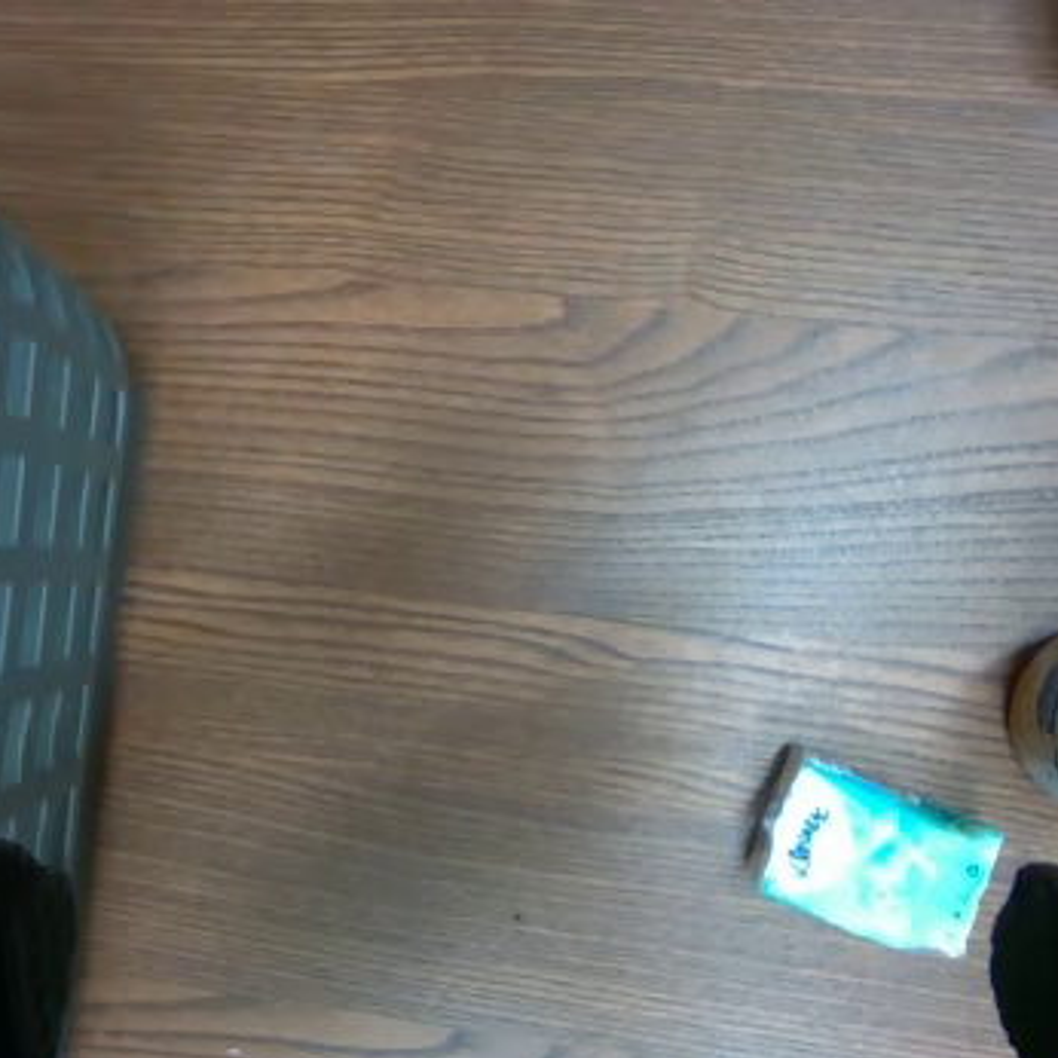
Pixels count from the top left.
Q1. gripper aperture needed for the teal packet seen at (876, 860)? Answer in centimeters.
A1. 5.0

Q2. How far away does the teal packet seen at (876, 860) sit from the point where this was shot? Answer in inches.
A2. 13.5

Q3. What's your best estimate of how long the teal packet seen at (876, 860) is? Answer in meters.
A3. 0.077

